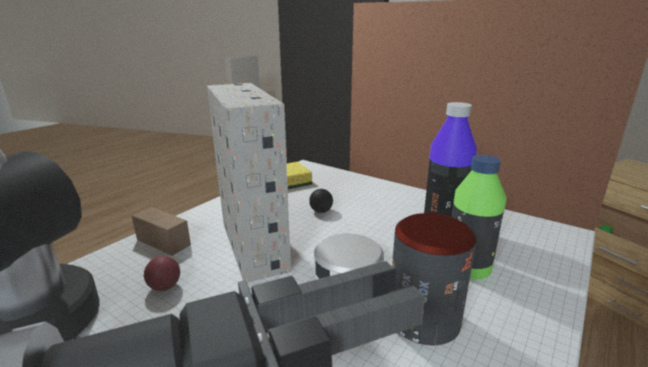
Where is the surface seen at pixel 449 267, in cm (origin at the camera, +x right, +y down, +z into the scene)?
(10.9, 7.2, 33.4)

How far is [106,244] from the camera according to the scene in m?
1.980

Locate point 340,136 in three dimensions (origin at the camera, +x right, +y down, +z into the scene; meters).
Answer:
(0.081, -0.233, 1.919)

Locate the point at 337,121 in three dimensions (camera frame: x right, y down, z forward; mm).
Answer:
(66, -302, 1902)

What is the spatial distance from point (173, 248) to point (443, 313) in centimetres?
35.1

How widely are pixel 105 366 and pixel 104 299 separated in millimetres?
301

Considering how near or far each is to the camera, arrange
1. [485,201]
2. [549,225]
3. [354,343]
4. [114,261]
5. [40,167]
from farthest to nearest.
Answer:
[549,225], [114,261], [485,201], [40,167], [354,343]

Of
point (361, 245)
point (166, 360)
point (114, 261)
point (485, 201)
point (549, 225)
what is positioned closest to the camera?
point (166, 360)

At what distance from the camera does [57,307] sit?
14.70 inches

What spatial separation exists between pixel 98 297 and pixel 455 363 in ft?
1.242

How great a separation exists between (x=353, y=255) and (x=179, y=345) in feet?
0.927

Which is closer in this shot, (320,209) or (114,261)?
(114,261)

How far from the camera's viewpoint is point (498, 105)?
0.803 metres

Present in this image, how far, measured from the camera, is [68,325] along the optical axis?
37.1 cm

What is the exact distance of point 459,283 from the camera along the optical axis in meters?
0.346

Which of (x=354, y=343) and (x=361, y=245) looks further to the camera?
(x=361, y=245)

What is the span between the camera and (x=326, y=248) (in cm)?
46.8

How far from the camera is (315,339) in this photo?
0.201m

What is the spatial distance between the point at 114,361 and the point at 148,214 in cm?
39.1

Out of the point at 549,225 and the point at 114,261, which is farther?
the point at 549,225

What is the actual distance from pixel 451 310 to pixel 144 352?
267mm

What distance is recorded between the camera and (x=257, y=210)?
434 millimetres

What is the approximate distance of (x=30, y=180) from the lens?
34.9 centimetres
